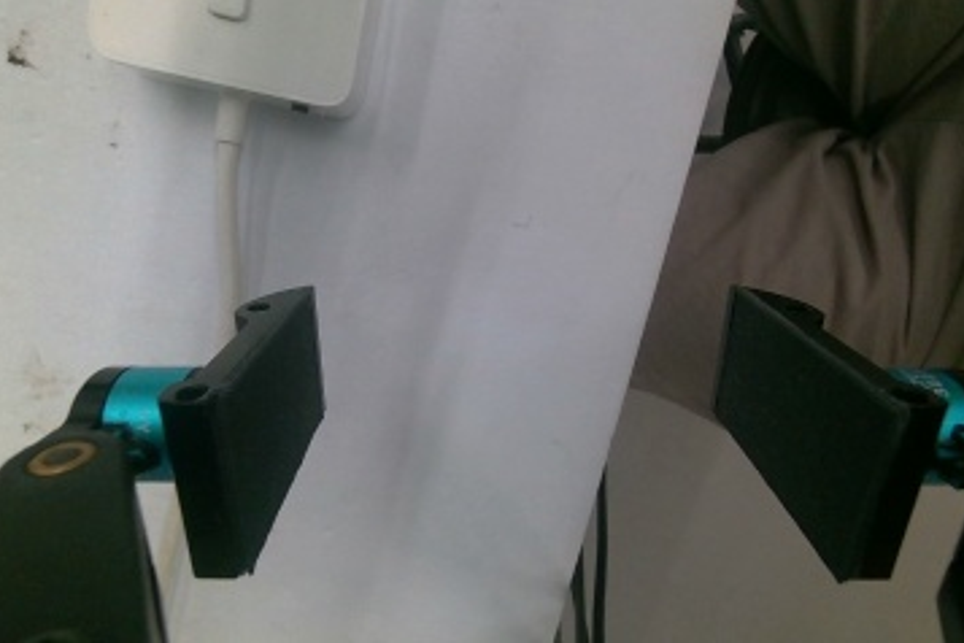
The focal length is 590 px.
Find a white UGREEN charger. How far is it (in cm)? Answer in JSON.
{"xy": [279, 47], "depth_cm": 18.9}
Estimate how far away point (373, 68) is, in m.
0.22
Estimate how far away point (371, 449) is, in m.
0.25
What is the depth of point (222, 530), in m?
0.08
